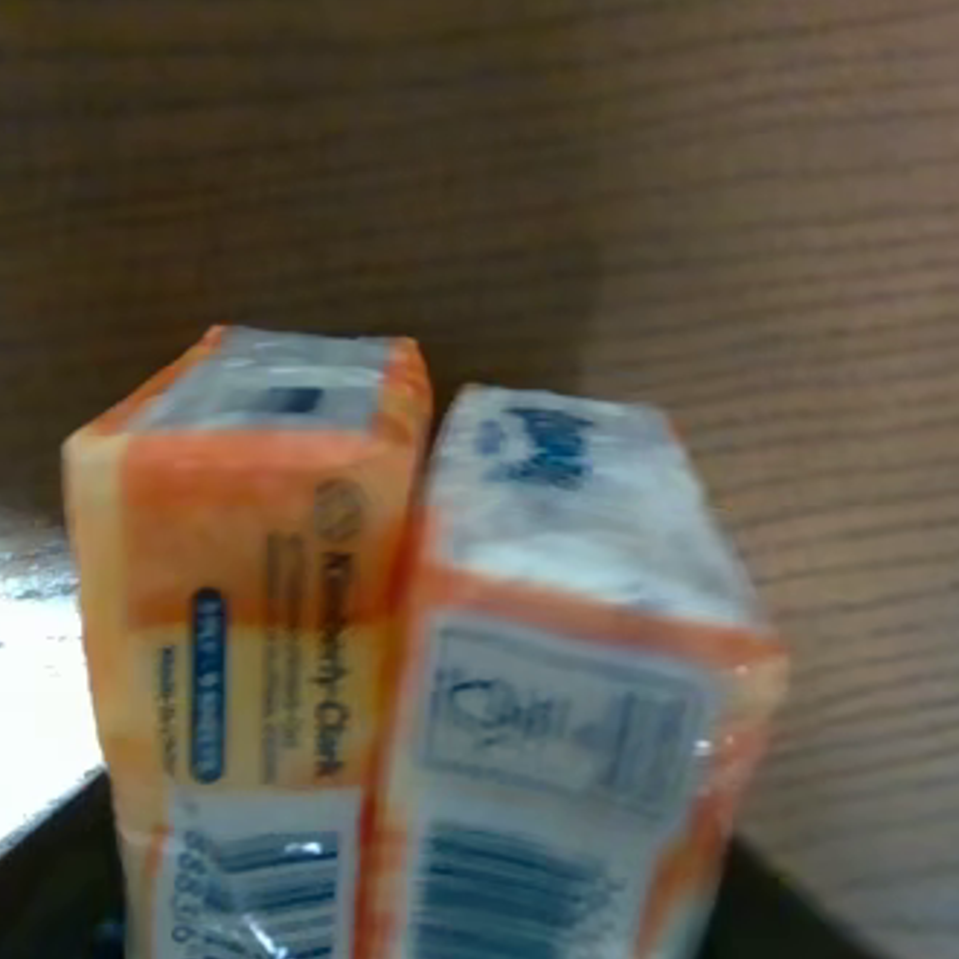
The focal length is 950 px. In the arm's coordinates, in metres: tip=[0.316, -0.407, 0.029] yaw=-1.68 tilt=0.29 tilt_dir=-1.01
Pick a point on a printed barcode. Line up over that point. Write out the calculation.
Printed barcode: pixel (512, 902)
Going straight down, the gripper lands at: (301, 651)
Error right in the picture ~ 0.003 m
Error up in the picture ~ 0.014 m, after correcting for the viewing angle (in raw pixels, the point is below the landing spot)
Picture right, in the arm's axes = (cos(yaw), sin(yaw)) = (cos(-1.68), sin(-1.68)) = (-0.109, -0.994)
Picture up, in the arm's axes = (-sin(yaw), cos(yaw)) = (0.994, -0.109)
Move = error right * picture right + error up * picture up = 0.003 * (-0.109, -0.994) + 0.014 * (0.994, -0.109) = (0.014, -0.005) m
New position = tip + move = (0.316, -0.407) + (0.014, -0.005) = (0.330, -0.412) m
Distance to move = sqrt(0.014**2 + (-0.005)**2) = 0.015 m
Lined up before the move (within 0.02 m)? 0.015 < 0.02, so yes
